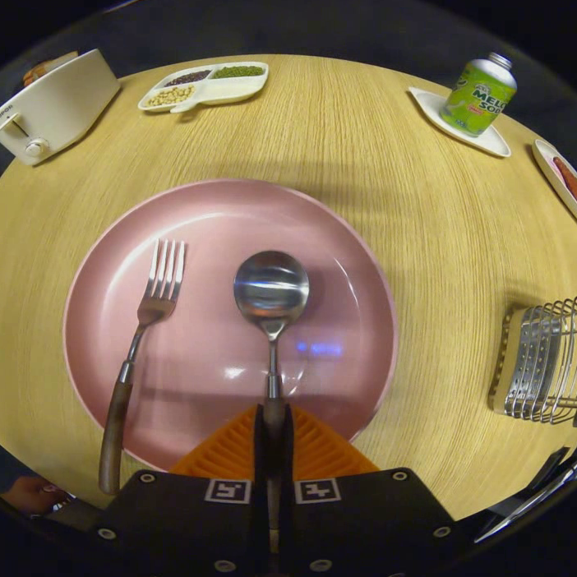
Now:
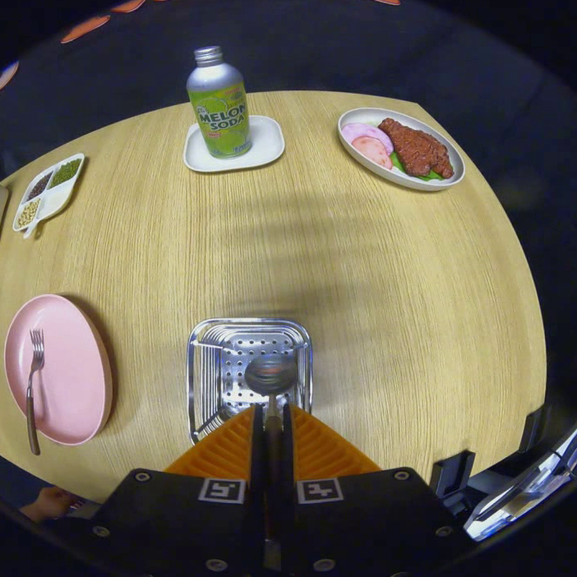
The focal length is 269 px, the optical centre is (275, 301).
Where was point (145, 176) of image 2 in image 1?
[376, 108]
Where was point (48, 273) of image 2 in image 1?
[214, 159]
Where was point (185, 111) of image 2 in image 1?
[384, 70]
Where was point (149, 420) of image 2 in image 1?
[391, 417]
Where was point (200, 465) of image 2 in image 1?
on the gripper
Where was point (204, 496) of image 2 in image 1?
on the gripper
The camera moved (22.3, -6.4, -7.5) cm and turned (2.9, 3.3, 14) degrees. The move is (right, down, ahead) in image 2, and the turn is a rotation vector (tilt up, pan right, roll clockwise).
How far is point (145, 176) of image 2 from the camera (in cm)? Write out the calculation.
Same point in image 1: (376, 108)
Lens distortion: too large to triangulate
Depth: about 31.2 cm
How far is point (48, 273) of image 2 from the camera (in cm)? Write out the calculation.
Same point in image 1: (214, 159)
Lens distortion: too large to triangulate
Depth: about 27.8 cm
